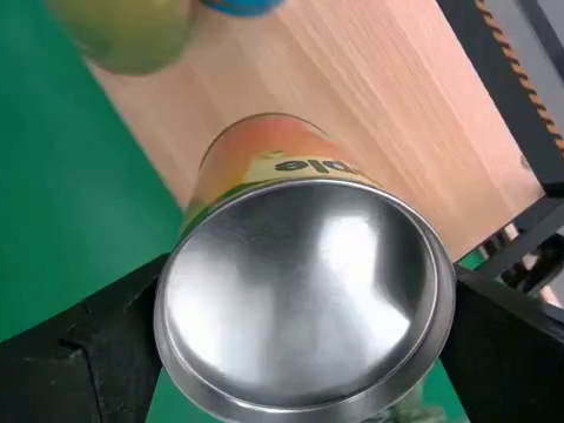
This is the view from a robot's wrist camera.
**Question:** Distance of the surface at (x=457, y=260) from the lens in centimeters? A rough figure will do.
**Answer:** 24 centimetres

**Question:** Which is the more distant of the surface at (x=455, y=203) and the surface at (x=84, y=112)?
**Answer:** the surface at (x=84, y=112)

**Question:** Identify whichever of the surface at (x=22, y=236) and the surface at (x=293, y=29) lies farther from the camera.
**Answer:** the surface at (x=22, y=236)

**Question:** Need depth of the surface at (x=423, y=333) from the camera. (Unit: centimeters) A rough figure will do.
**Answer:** 10 centimetres

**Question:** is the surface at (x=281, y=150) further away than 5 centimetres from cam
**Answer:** yes

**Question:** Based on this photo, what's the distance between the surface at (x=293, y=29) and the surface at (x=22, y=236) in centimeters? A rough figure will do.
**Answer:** 29 centimetres

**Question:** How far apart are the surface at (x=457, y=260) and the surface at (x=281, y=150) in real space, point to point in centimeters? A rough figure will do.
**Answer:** 18 centimetres

